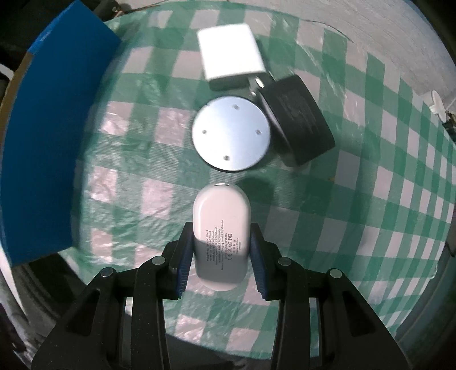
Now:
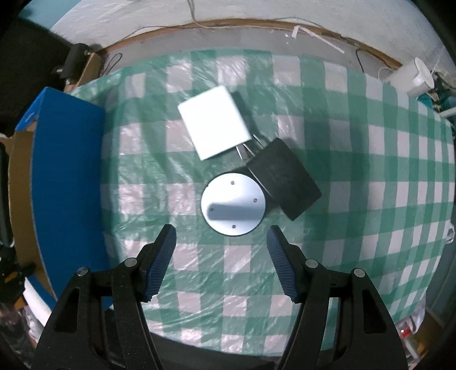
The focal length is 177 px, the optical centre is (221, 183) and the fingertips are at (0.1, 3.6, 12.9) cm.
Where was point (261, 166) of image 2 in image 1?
[273, 93]
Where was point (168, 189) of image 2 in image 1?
[159, 112]
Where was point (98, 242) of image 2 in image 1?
[67, 173]
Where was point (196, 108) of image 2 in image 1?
[219, 35]
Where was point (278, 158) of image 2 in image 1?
[293, 90]
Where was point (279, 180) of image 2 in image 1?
[292, 112]
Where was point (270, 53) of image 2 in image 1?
[297, 17]
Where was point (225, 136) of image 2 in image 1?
[238, 62]
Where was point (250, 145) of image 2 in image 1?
[263, 79]
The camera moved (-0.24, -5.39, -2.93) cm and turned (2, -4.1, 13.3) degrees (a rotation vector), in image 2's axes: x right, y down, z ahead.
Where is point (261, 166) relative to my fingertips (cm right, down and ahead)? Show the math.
In image 1: (273, 93)
Lens distortion: too large to triangulate
Estimated depth ≈ 13.9 cm
Right of the camera = (x − centre x) × depth ÷ focal length = (261 − 221) × 13.9 ÷ 177 = 3.1 cm
Down from the camera = (y − centre y) × depth ÷ focal length = (166 − 183) × 13.9 ÷ 177 = -1.3 cm
Offset = (right, down, depth) − fingertips = (3.1, -1.3, 13.9) − (0.1, 3.6, 12.9) = (3.0, -4.9, 1.0) cm
If I closed now, would that point be between the fingertips? no
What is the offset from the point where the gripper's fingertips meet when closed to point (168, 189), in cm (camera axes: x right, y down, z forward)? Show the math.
In image 1: (159, 112)
Lens distortion: too large to triangulate
Estimated depth ≈ 18.5 cm
Right of the camera ≈ -5.8 cm
Down from the camera ≈ 0.6 cm
Offset = (right, down, depth) − fingertips = (-5.8, 0.6, 18.5) − (0.1, 3.6, 12.9) = (-5.9, -3.0, 5.6) cm
If I closed now, would that point be between the fingertips? no
